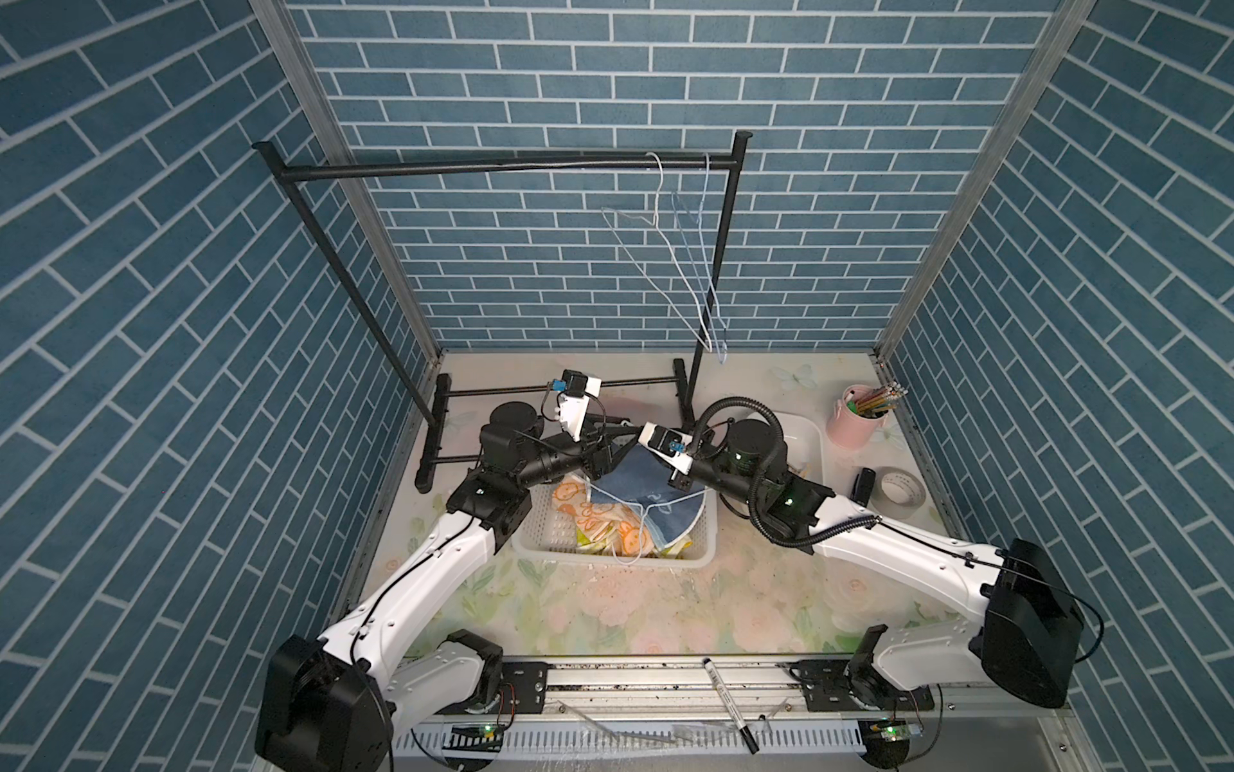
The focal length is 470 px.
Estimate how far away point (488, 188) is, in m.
0.94
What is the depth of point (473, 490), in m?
0.58
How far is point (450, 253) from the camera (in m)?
1.05
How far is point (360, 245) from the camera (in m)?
0.97
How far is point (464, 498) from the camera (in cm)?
56.9
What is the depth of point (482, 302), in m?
1.16
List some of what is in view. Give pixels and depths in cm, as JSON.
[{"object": "orange bunny towel", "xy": [625, 529], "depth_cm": 82.5}, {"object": "bundle of coloured pencils", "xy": [884, 398], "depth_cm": 93.3}, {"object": "roll of tape", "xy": [896, 494], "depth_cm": 98.6}, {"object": "pink metal pen bucket", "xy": [852, 431], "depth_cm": 101.8}]
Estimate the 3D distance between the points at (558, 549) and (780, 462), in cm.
50.6
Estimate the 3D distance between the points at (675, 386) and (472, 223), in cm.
57.5
